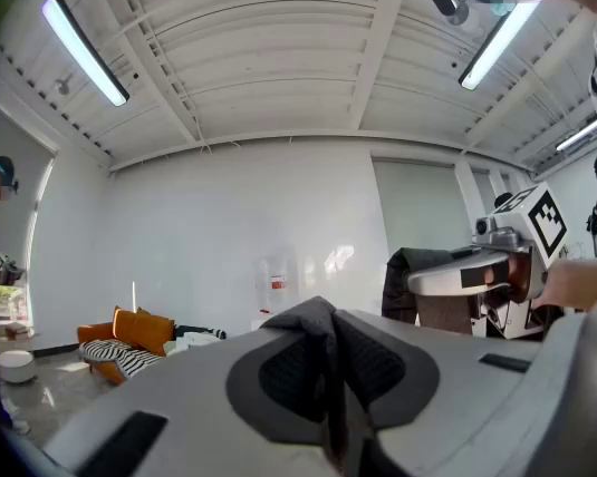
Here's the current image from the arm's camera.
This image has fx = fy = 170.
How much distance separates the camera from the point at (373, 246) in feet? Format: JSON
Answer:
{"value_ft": 5.0}
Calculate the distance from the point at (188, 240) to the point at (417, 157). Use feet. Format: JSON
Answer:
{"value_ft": 9.8}
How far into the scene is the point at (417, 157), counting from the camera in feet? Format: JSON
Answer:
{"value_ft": 5.9}
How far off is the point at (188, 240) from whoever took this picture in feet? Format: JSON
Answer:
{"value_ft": 5.5}
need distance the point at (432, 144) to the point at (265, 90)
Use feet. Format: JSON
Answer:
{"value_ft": 7.4}
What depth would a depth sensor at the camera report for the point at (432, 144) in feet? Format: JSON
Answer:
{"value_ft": 5.6}
